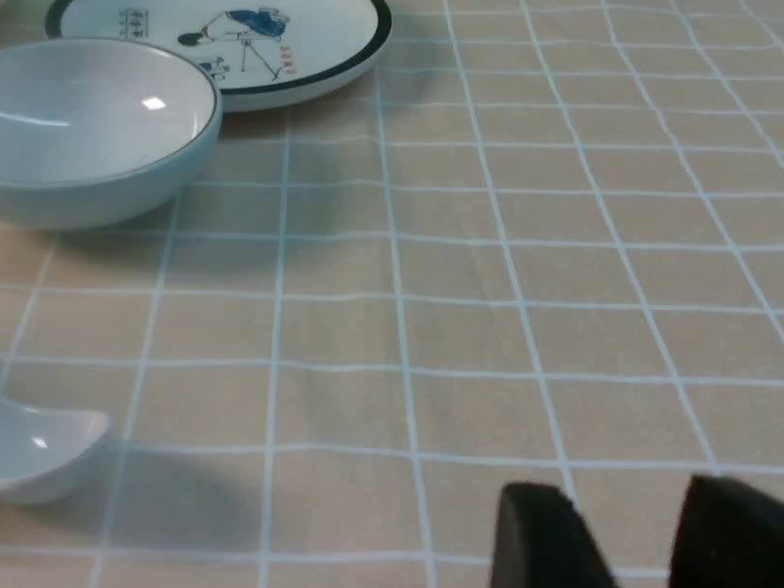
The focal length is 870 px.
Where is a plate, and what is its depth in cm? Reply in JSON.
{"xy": [280, 25], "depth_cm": 52.1}
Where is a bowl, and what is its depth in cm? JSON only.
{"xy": [62, 128], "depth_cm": 40.7}
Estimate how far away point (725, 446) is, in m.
0.297
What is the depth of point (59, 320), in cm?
33.6
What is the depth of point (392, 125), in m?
0.450
